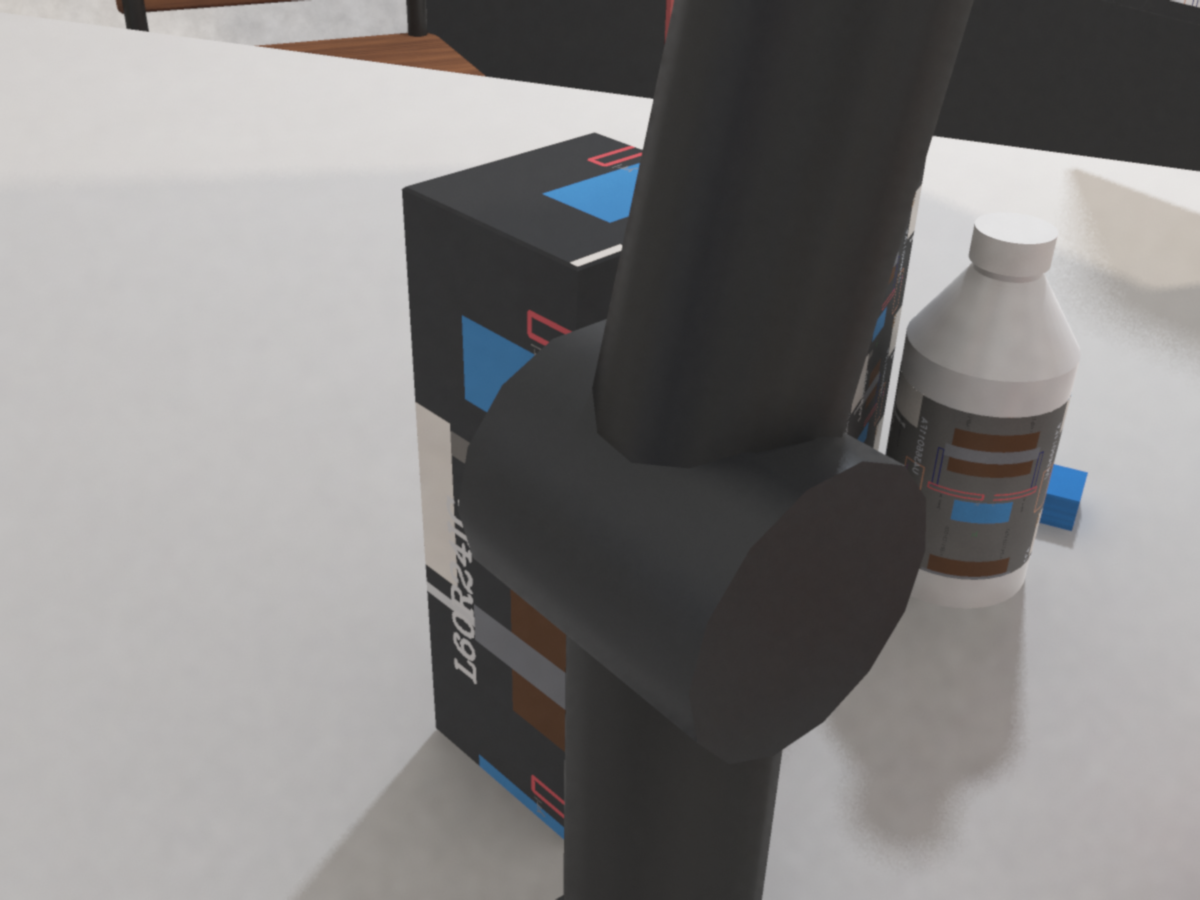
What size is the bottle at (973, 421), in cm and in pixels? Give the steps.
True size ~ 16.1 cm
Edges: (928, 602), (1025, 215)
Size in pixels = sqrt((1025 - 928)**2 + (602 - 215)**2) = 399 px
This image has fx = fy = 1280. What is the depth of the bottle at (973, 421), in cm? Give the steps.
Distance = focal length * true size / size in pixels = 1280 * 16.1 / 399 = 51.6 cm
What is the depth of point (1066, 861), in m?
0.42
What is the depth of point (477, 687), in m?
0.43
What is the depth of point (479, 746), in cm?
44.3
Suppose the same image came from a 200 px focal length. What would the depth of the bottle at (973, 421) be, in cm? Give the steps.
Distance = focal length * true size / size in pixels = 200 * 16.1 / 399 = 8.1 cm
